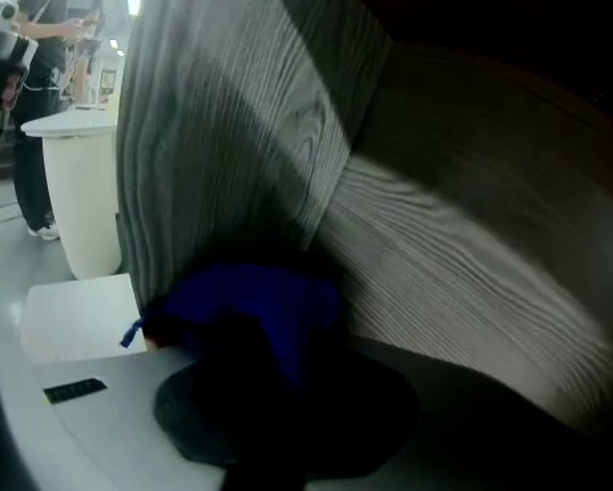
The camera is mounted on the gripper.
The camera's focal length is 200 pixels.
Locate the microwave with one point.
No microwave in view
